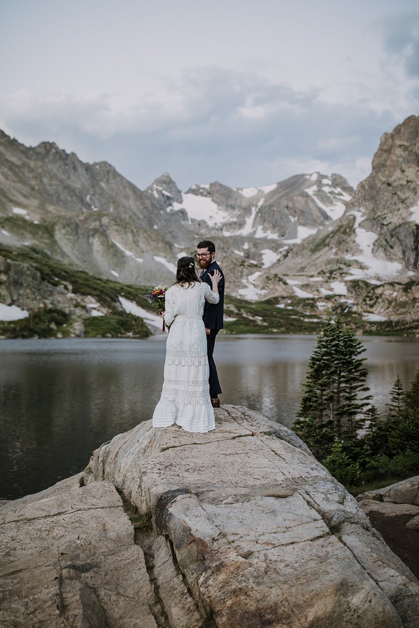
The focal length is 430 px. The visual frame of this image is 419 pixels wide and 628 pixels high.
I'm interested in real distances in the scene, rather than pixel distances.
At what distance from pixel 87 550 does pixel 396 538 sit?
8.56 metres

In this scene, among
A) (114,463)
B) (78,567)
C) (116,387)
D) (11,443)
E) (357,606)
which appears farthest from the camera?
(116,387)

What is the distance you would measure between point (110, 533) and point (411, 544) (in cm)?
805

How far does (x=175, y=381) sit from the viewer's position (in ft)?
35.9

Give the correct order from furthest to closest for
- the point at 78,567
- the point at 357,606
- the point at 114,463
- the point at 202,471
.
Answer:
the point at 114,463 → the point at 202,471 → the point at 78,567 → the point at 357,606

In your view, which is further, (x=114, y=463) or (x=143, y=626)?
(x=114, y=463)

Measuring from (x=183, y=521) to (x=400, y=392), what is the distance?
3952 cm

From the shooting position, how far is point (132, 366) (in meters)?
74.2

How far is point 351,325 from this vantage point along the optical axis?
36909 mm

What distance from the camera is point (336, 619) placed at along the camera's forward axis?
18.9 feet

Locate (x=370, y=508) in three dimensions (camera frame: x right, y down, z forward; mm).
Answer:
(5516, 6680, 14606)

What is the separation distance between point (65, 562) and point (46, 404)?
3993 cm

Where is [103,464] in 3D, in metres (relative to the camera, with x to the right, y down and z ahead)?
(-3.24, 4.61, 12.96)

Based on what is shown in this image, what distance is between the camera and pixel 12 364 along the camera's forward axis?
73.2m

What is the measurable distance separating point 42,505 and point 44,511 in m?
0.33

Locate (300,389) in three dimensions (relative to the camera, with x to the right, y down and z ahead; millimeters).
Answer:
(11772, 9826, 54901)

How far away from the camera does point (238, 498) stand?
7.96 meters

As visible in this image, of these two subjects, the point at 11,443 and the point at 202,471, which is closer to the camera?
the point at 202,471

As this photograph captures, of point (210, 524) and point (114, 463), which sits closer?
point (210, 524)

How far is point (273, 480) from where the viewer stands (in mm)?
8700

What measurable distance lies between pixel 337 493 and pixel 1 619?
5.99 metres

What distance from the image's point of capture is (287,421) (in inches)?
1559

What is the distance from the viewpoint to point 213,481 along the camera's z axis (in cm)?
860
